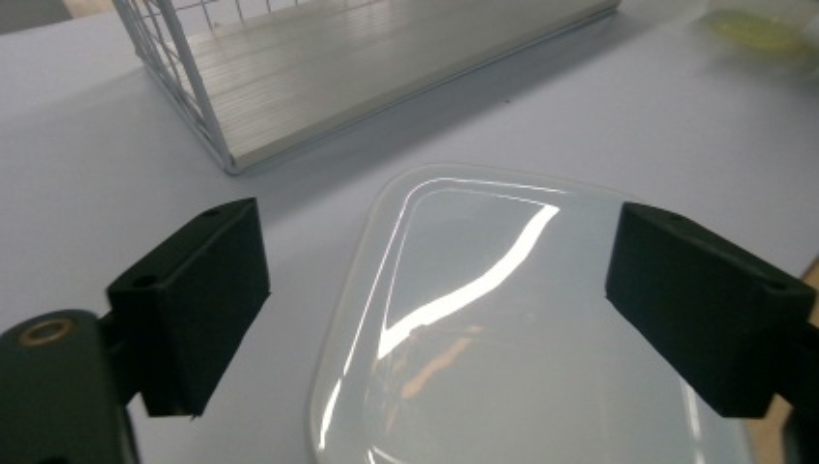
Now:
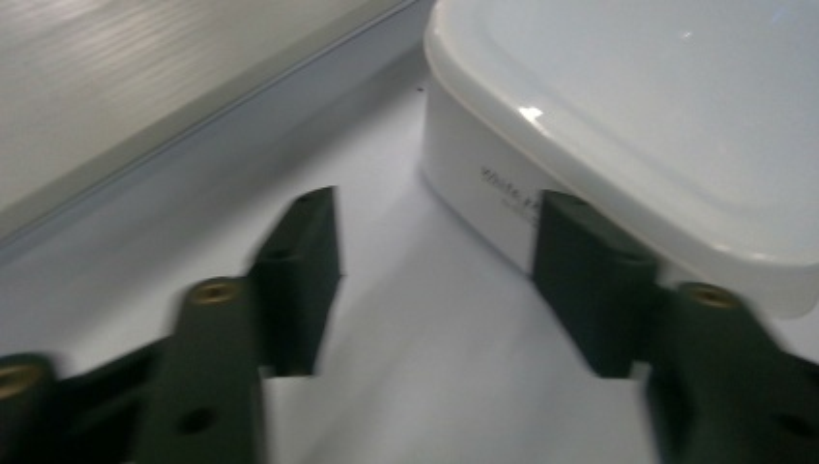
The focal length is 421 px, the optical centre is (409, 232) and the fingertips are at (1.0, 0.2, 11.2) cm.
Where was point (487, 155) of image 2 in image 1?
[555, 108]
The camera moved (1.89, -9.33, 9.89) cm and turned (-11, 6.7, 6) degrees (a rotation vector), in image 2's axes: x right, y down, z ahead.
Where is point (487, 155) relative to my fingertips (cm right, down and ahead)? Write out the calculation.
Match in image 1: (555, 108)
Lens distortion: small
Corrected for the turn = (555, 108) rotated by (11, -6.7, -6) degrees = (493, 6)
Disparity in y = 6 − 155 = -149 px
Pixels from centre = 6 − 232 = -226 px
Depth = (focal length × move down − pixels from centre × move ahead) / disparity = (421 × (-9.33) − (-226) × 9.89) / (-149) = (-3927.93 − (-2235.14)) / (-149) = -1692.79 / (-149) = 11.4 cm
Right of the camera = (x − centre x) × depth / focal length = (487 − 409) × 11.4 / 421 = 2.1 cm
Down from the camera = (y − centre y) × depth / focal length = (155 − 232) × 11.4 / 421 = -2.1 cm
Offset = (right, down, depth) − fingertips = (2.1, -2.1, 11.4) − (1.0, 0.2, 11.2) = (1.1, -2.3, 0.2) cm
Is that point where the fingertips would close? no
